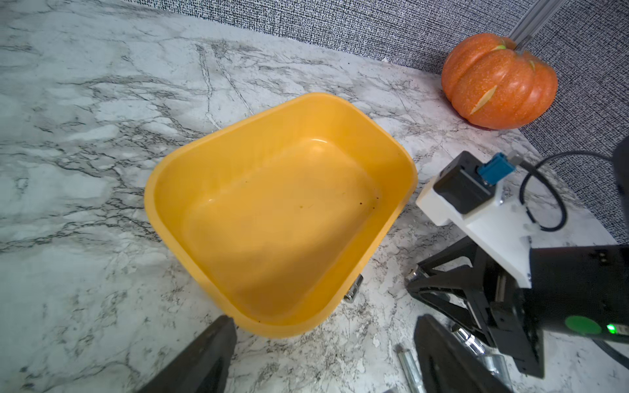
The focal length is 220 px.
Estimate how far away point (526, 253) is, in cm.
15.4
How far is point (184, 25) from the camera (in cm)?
34.3
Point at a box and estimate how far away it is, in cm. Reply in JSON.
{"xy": [282, 211], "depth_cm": 23.2}
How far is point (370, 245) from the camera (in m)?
0.177
